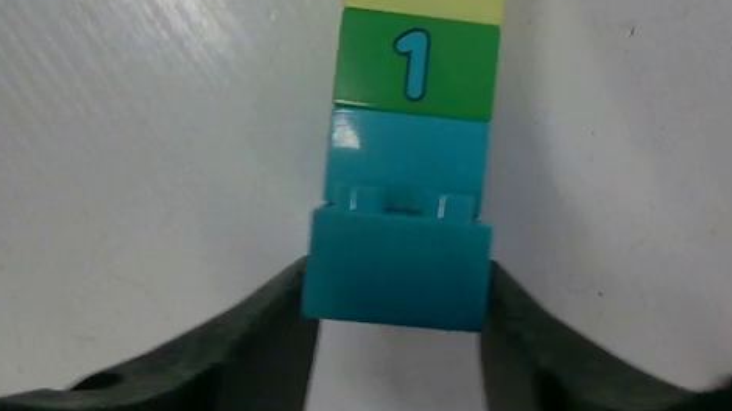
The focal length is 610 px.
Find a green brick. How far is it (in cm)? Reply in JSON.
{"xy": [449, 83], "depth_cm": 11.2}
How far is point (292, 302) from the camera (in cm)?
12.0
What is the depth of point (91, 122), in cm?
15.3
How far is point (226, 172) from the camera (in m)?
0.157
